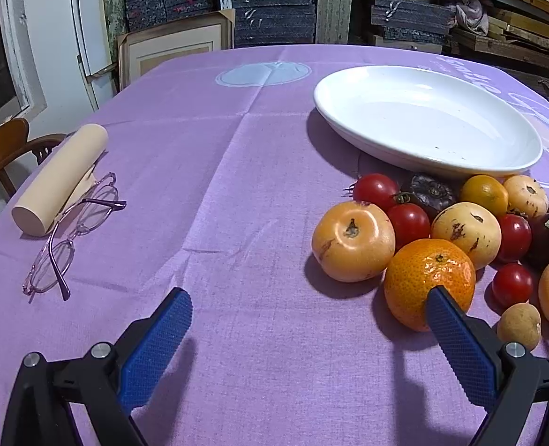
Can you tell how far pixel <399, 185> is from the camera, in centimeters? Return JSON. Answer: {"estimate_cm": 21.4}
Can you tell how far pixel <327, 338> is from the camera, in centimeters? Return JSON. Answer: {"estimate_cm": 13.8}
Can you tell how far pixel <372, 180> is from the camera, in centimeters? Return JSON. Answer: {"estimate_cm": 18.0}
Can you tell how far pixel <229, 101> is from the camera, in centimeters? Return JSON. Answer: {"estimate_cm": 36.8}
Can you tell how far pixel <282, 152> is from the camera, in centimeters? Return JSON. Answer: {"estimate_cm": 26.1}
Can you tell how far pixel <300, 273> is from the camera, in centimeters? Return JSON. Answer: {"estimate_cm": 16.8}
